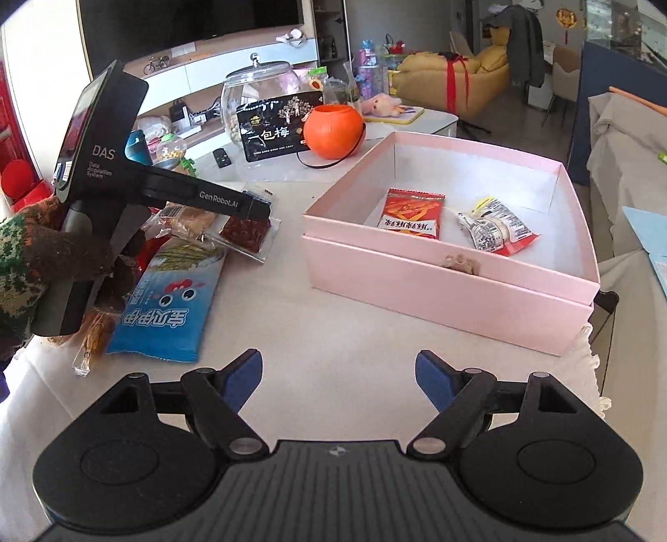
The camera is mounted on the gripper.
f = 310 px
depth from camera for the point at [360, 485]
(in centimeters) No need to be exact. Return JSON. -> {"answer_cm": 5}
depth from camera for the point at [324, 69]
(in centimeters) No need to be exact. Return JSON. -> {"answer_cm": 68}
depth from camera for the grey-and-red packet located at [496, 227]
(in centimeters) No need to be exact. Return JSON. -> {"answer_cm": 26}
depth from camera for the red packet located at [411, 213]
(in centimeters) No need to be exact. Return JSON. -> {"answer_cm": 30}
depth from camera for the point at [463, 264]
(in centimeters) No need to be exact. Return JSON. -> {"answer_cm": 17}
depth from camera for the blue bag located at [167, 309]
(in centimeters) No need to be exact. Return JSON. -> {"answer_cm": 23}
